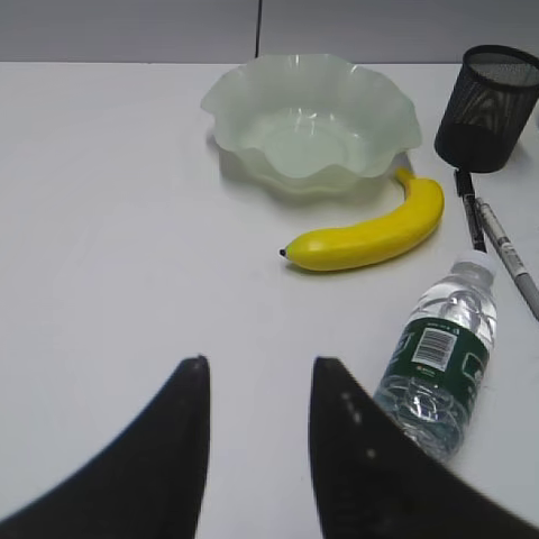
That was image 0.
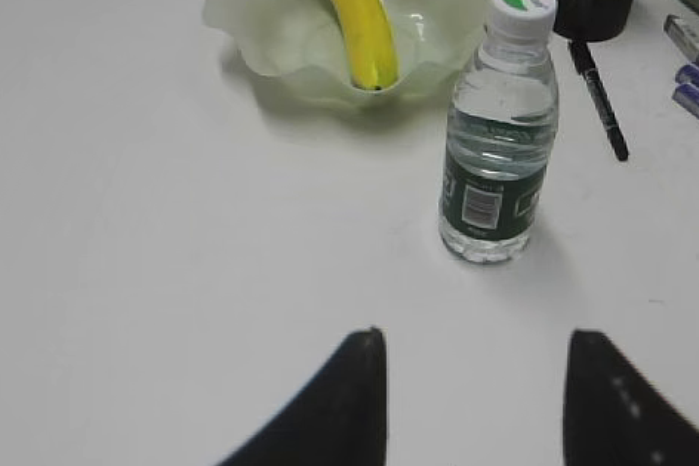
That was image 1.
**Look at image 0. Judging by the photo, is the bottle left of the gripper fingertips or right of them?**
right

